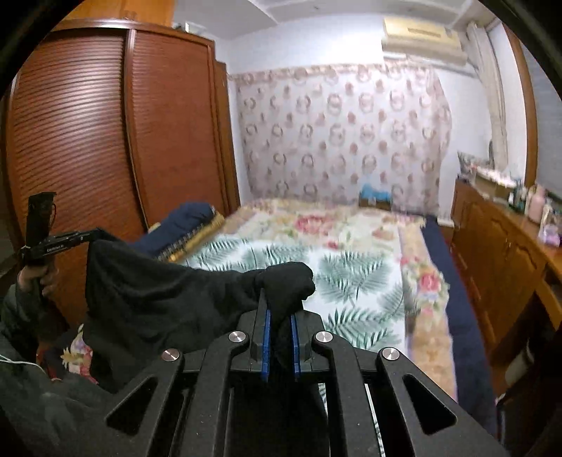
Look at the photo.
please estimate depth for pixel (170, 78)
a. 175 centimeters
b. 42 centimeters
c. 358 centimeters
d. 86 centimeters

d.

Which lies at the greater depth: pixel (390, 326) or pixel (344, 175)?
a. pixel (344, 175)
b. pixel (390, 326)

a.

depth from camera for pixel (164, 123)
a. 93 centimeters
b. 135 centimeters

a.

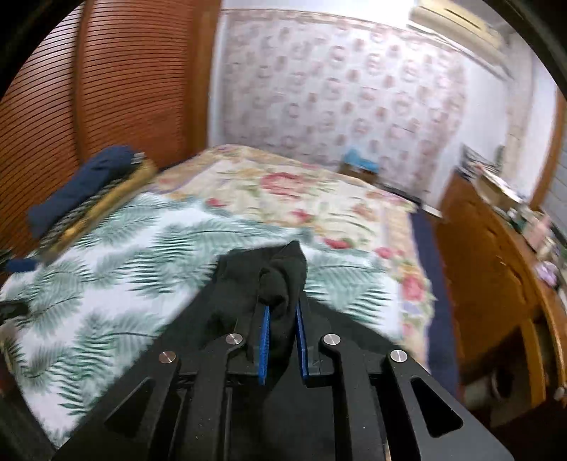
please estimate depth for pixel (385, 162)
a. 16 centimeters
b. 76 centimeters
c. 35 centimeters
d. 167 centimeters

d.

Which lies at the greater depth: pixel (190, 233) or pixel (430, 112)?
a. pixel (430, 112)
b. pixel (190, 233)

a.

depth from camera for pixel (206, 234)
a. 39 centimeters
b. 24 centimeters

a.

